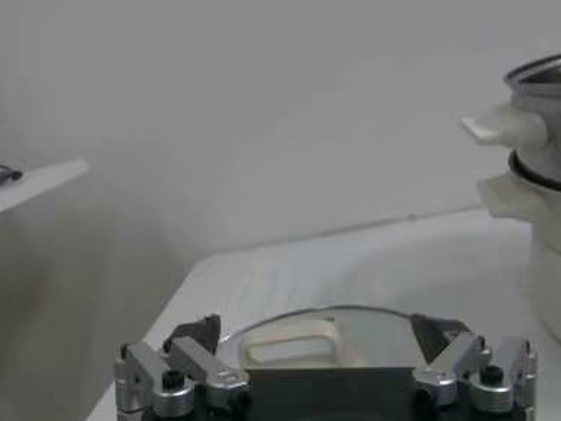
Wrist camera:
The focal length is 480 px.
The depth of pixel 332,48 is 68 cm.
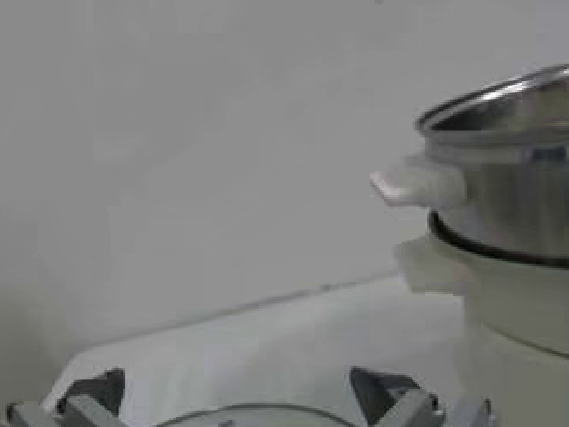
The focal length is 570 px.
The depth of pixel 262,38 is 68 cm.
